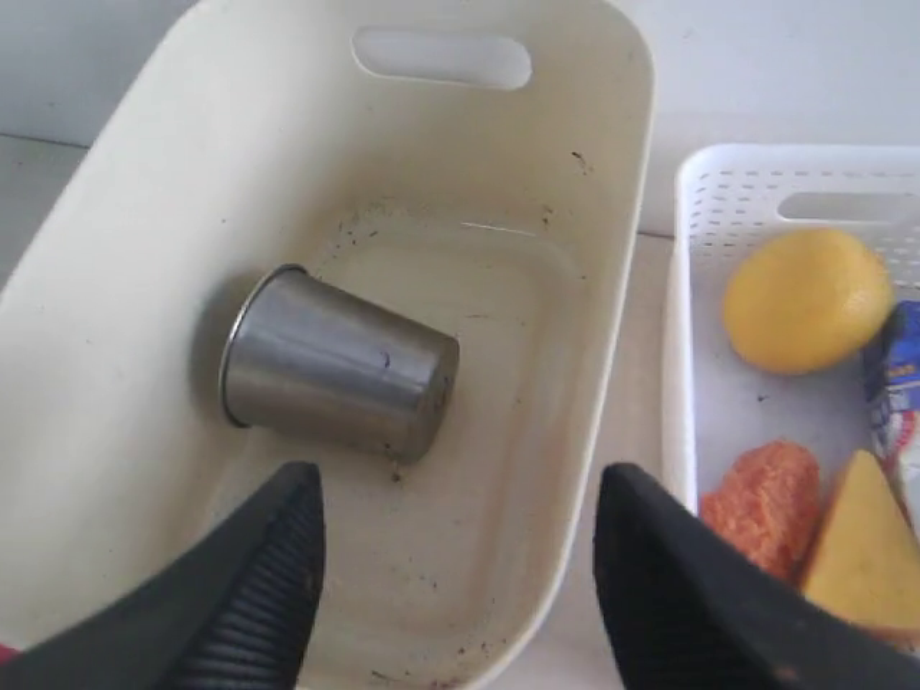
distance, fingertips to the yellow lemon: 0.22 m
